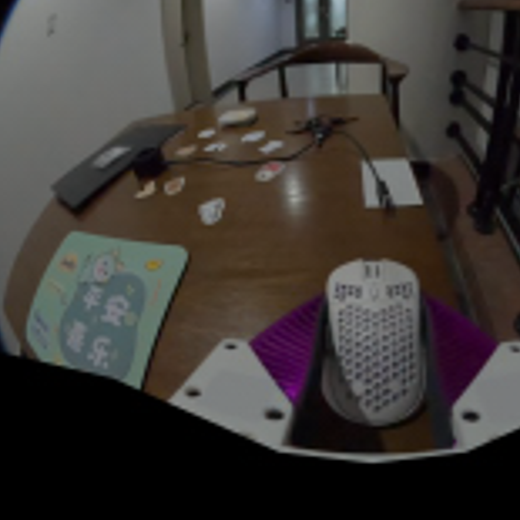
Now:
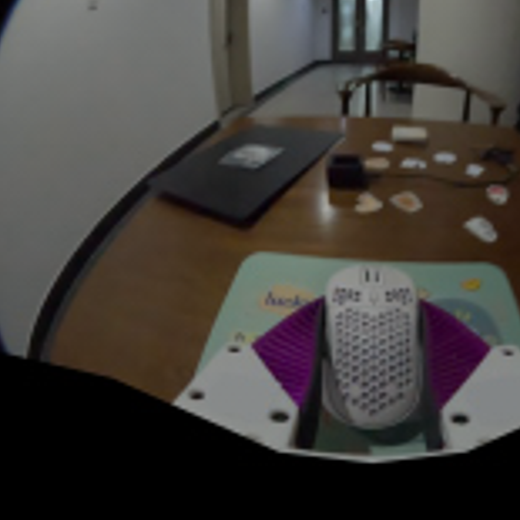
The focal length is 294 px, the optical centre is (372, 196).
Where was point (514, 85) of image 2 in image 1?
[445, 54]
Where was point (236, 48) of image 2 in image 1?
[193, 46]
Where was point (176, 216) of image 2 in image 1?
[57, 210]
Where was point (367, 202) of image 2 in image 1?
[147, 190]
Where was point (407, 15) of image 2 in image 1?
out of view
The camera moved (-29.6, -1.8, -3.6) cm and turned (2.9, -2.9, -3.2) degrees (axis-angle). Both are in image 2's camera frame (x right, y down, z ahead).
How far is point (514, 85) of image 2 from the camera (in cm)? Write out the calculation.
Same point in image 1: (445, 54)
Lens distortion: too large to triangulate
Depth by eye ≈ 134.7 cm
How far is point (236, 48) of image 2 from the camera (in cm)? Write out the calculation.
Same point in image 1: (193, 46)
Lens distortion: too large to triangulate
Depth by eye ≈ 300.4 cm
